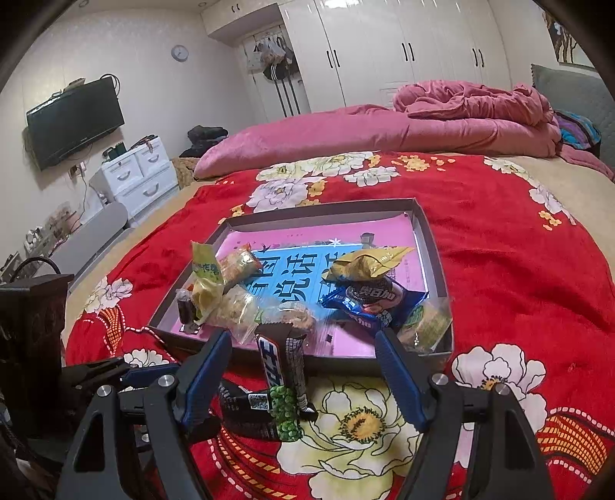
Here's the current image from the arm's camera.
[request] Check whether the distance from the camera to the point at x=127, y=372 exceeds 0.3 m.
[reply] no
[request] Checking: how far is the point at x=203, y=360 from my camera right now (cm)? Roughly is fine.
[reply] 9
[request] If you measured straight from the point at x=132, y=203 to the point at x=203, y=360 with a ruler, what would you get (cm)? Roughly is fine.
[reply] 160
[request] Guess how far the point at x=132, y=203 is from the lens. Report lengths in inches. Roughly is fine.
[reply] 47
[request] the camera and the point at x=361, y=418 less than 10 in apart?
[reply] yes
